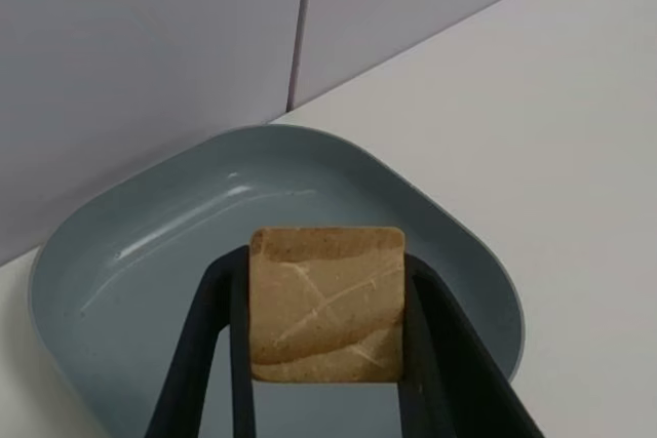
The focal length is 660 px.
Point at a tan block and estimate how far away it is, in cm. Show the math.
Location: (326, 309)
Edges: (248, 305), (404, 305)
Apparent size = 404 - 248 = 156 px
Real size ≈ 2.6 cm
Depth = focal length * real size / apparent size = 660 * 2.6 / 156 = 11.0 cm
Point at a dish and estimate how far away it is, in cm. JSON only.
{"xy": [159, 323], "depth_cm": 22.0}
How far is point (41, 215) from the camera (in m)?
0.24
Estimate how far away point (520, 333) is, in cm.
20.4
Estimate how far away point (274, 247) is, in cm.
11.1
